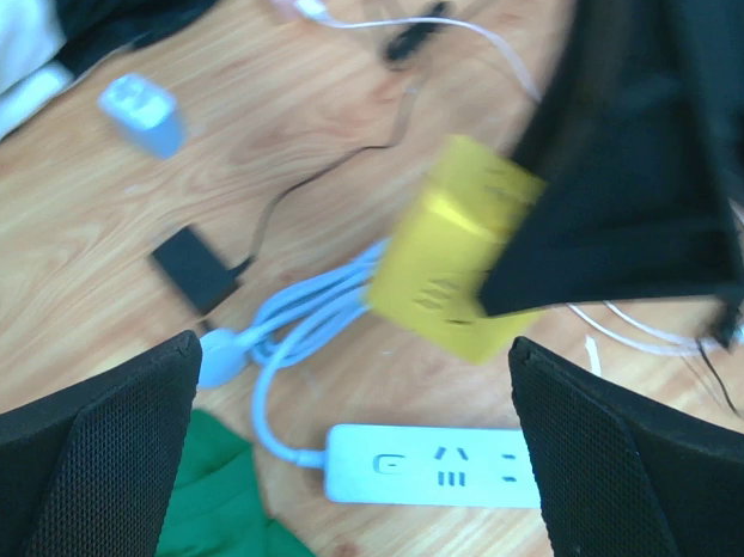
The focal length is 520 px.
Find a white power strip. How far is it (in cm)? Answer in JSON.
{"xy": [437, 469], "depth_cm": 30.1}
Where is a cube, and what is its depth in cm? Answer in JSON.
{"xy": [452, 264], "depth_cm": 17.9}
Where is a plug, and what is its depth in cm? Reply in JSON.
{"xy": [218, 357], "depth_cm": 30.7}
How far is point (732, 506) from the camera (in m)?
0.059
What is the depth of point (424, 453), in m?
0.303
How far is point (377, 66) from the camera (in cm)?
40.3
